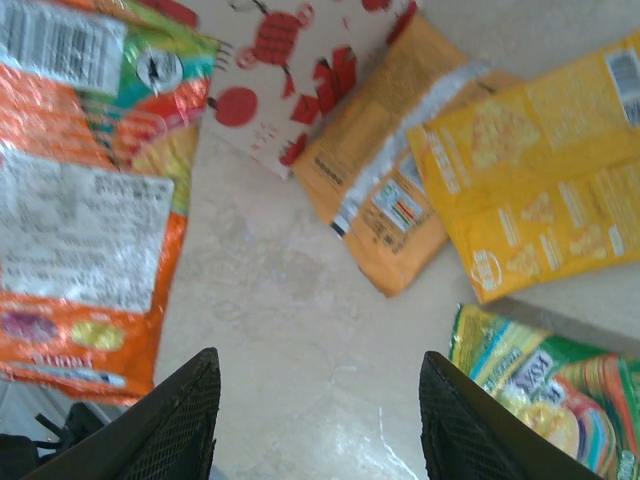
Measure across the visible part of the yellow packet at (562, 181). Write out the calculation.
Real size ≈ 12.2 cm
Endpoints: (521, 84), (599, 267)
Size in the image = sqrt((599 - 521)^2 + (267 - 84)^2) = 199 px
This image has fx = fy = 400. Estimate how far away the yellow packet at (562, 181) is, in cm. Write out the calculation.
Distance = focal length * real size / size in the image = 400 * 12.2 / 199 = 24.5 cm
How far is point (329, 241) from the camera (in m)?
0.355
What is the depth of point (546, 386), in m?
0.219
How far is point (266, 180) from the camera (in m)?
0.413
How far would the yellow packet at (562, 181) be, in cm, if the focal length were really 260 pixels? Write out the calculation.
Distance = focal length * real size / size in the image = 260 * 12.2 / 199 = 15.9 cm
